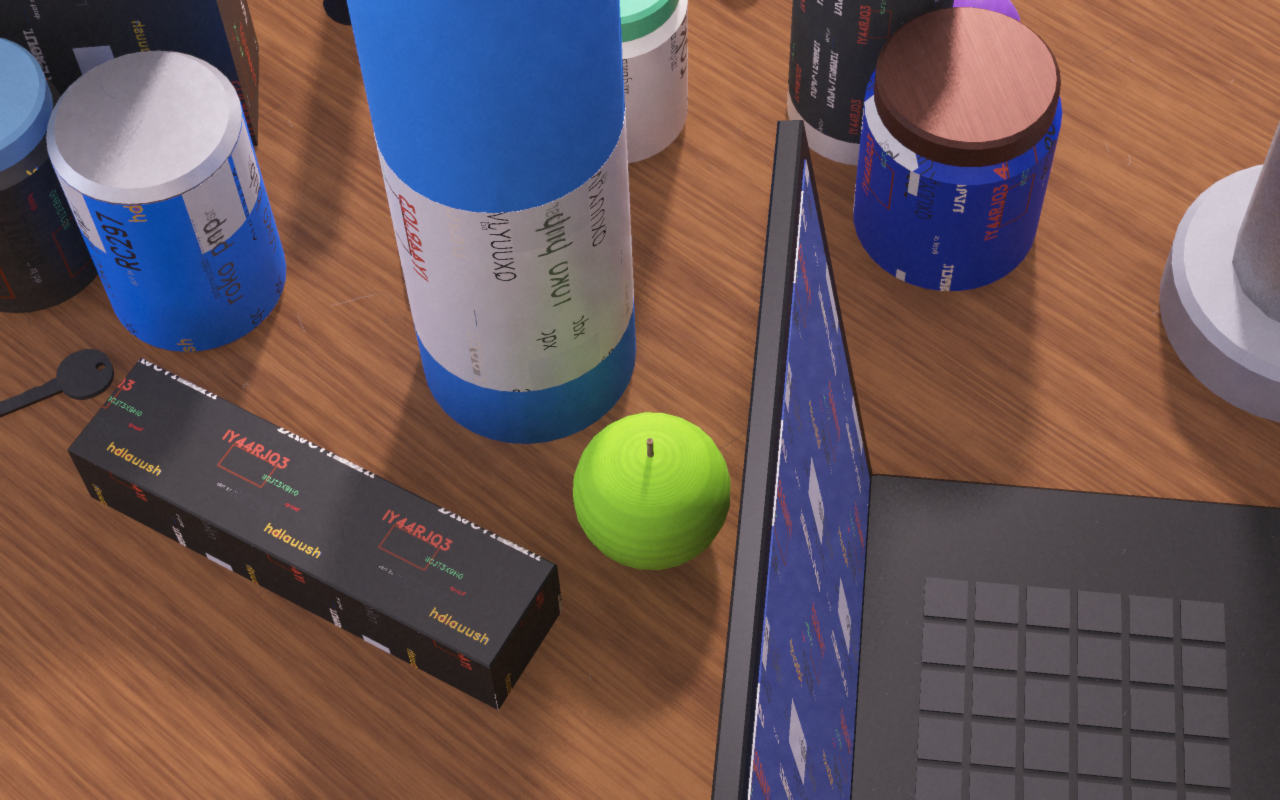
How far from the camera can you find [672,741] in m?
0.779

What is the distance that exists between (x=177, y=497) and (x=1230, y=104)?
484 millimetres

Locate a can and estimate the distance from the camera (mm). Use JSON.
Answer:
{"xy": [169, 199], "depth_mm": 783}

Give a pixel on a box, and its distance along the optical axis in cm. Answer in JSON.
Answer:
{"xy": [320, 531], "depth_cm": 78.4}

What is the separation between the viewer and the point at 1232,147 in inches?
36.06

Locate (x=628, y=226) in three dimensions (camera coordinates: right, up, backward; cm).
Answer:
(-0.4, 6.4, -78.3)

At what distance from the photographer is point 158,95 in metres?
0.803

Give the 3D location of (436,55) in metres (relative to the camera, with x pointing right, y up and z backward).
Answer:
(-0.063, 0.106, -0.649)

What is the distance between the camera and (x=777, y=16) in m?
0.961

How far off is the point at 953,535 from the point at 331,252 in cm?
29.1

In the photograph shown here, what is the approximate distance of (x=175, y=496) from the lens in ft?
2.601

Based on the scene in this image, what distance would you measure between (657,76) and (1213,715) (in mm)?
336

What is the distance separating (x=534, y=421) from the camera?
0.832 m

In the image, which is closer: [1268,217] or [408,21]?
[408,21]

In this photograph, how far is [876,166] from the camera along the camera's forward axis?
83.5 cm

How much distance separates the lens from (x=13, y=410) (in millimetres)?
859

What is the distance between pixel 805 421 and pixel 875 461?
0.662 feet

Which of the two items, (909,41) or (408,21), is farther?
(909,41)
